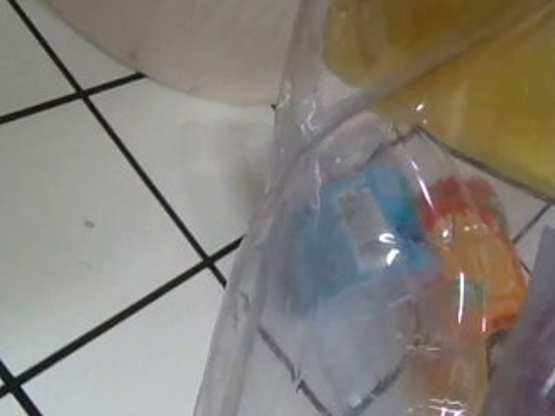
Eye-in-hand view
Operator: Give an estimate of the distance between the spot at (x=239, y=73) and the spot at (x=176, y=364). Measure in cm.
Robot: Close to 15.0 centimetres.
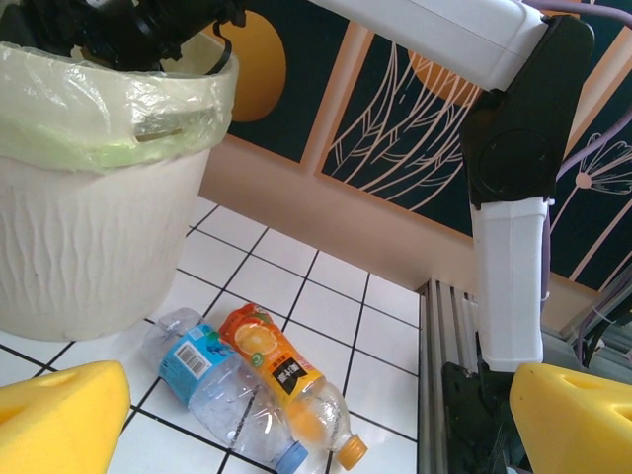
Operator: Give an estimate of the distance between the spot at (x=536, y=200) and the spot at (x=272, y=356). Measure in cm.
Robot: Close to 29.4 centimetres.
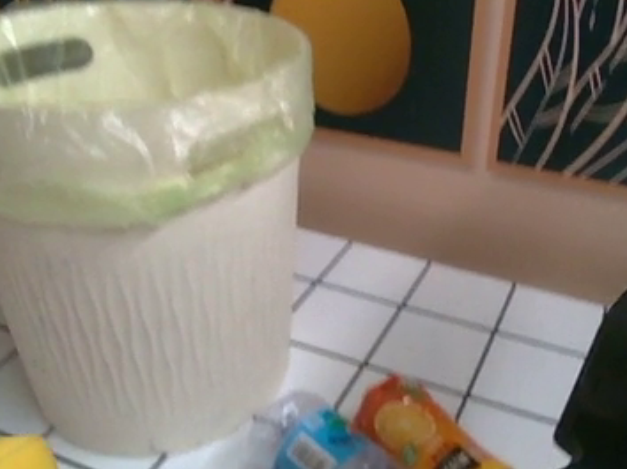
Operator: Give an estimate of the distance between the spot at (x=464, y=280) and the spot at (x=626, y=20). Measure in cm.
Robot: Close to 31.9 centimetres.
